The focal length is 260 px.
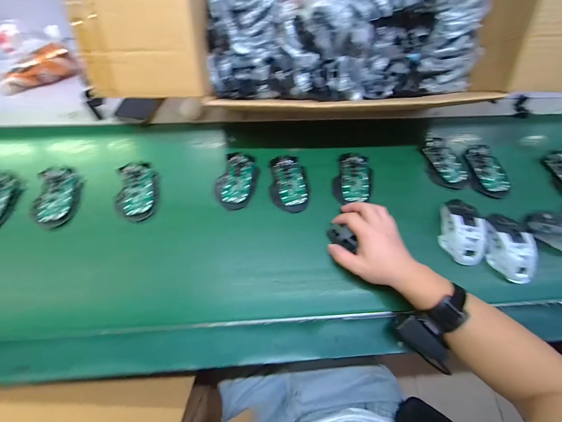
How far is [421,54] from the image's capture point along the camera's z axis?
19.10 inches

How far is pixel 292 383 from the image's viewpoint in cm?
48.0

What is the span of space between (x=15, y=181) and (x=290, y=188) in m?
0.493

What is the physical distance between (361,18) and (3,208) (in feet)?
2.300

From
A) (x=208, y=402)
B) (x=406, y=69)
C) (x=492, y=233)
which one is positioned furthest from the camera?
(x=208, y=402)

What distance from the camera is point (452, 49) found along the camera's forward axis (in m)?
0.447

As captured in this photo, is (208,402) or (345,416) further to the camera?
(208,402)

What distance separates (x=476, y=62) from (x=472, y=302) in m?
0.413

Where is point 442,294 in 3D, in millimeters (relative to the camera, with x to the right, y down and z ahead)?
(215, 112, 341)

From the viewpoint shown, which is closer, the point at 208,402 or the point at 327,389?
the point at 327,389

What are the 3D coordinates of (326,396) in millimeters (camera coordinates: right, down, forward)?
(81, 329, 453)

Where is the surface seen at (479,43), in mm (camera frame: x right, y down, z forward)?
(349, -294, 450)

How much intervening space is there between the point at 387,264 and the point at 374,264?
1.7 cm

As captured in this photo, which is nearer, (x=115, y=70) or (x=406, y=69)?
(x=115, y=70)

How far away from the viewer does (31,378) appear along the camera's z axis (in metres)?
0.341

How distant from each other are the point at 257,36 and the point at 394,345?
548mm

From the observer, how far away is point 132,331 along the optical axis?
1.238 feet

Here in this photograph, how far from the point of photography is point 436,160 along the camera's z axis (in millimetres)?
501

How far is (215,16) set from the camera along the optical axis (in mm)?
422

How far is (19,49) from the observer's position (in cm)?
58.0

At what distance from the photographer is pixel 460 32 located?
450 millimetres

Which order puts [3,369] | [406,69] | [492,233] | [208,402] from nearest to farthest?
[3,369] < [492,233] < [406,69] < [208,402]

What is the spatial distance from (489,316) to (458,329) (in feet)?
0.130
